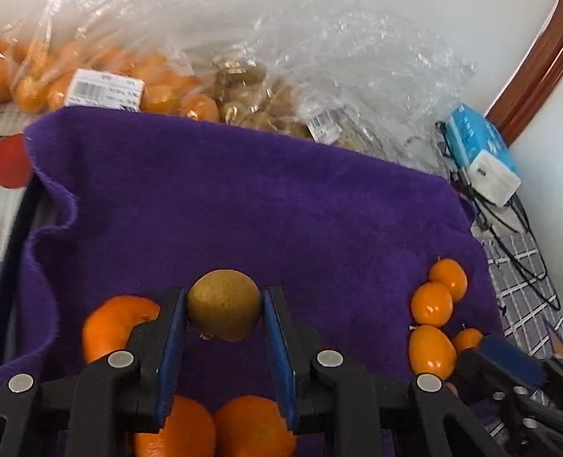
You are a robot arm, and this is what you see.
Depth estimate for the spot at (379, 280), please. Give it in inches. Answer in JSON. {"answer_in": 9.1}
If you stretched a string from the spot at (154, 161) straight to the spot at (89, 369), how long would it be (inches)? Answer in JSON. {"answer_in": 5.9}
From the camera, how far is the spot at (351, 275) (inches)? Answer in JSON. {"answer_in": 8.8}
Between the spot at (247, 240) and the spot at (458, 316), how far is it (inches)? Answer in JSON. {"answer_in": 7.4}
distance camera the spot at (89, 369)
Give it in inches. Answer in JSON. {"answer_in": 2.6}
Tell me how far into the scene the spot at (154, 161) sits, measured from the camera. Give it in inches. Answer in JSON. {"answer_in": 7.5}
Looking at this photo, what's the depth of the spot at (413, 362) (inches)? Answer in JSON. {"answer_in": 7.6}
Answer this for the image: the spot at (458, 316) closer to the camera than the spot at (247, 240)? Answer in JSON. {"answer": false}
